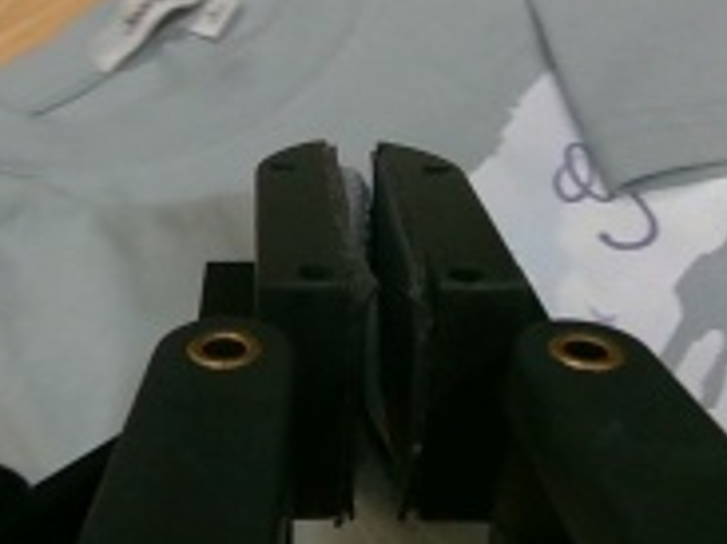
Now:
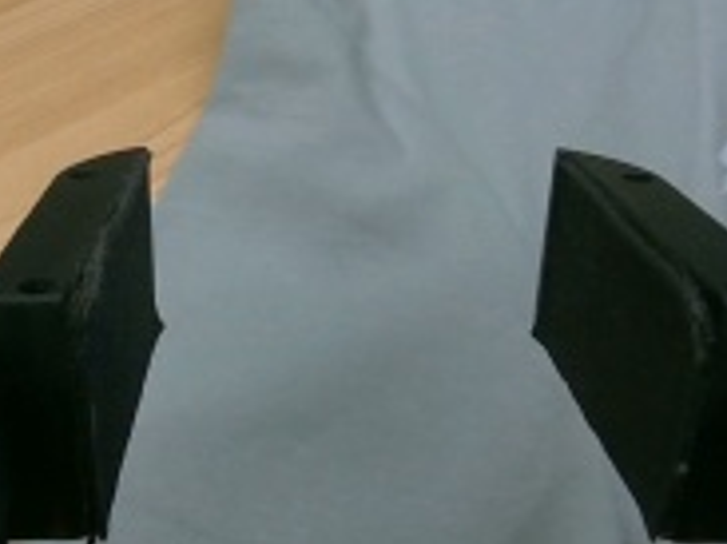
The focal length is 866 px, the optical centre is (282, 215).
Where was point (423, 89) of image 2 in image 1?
out of view
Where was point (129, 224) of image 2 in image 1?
on the gripper
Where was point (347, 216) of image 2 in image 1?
out of view
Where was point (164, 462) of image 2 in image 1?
out of view
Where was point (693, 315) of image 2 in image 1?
on the gripper
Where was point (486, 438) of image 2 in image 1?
out of view
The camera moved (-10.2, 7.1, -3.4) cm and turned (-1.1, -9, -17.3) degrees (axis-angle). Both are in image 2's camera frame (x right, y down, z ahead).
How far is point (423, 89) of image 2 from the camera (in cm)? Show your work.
Match in image 1: out of view, so can't triangulate
Estimated depth ≈ 23.5 cm
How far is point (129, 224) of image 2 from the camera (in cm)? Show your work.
Match in image 1: it moves with the camera, so can't triangulate
Estimated depth ≈ 9.6 cm
